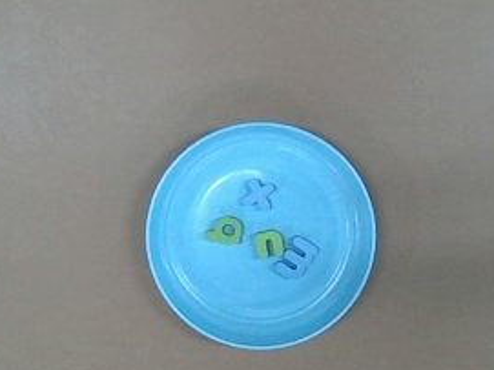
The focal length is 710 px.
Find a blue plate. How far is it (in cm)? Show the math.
Pixel: (263, 234)
Edges: (146, 236), (374, 236)
Size in the image = 374 - 146 = 228 px
Physical size ≈ 19.9 cm
Distance from the camera = focal length * physical size / size in the image = 710 * 19.9 / 228 = 62.0 cm
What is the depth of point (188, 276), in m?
0.638
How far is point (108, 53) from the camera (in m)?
0.632
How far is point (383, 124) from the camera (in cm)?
63.3
